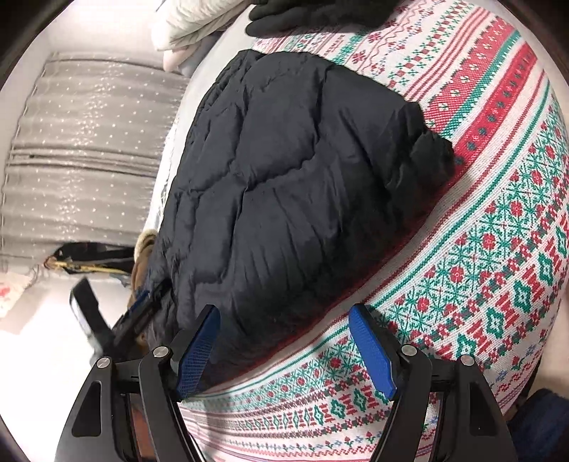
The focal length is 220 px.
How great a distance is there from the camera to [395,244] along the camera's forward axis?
0.310 feet

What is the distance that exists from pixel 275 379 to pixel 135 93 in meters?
3.083

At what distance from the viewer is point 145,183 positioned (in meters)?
2.077

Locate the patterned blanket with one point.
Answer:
(479,248)

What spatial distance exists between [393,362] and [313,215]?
0.067m

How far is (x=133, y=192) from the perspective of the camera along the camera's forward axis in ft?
6.577

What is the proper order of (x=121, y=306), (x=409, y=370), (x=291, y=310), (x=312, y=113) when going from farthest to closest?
(x=121, y=306)
(x=291, y=310)
(x=312, y=113)
(x=409, y=370)

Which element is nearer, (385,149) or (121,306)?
(385,149)

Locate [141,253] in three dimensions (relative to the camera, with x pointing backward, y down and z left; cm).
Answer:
(-68.4, 1.7, 53.5)

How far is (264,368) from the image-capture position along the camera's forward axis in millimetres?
172

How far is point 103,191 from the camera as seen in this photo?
5.750 ft

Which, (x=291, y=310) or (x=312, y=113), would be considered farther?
(x=291, y=310)

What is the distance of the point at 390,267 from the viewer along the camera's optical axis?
0.103 meters

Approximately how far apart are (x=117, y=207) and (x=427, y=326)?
273.8 centimetres

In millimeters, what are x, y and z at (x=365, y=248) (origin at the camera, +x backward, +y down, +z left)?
(-90, 0, -35)

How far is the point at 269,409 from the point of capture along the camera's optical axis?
16.4cm

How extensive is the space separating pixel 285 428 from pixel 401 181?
0.202 metres

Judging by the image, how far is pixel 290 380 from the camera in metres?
0.149
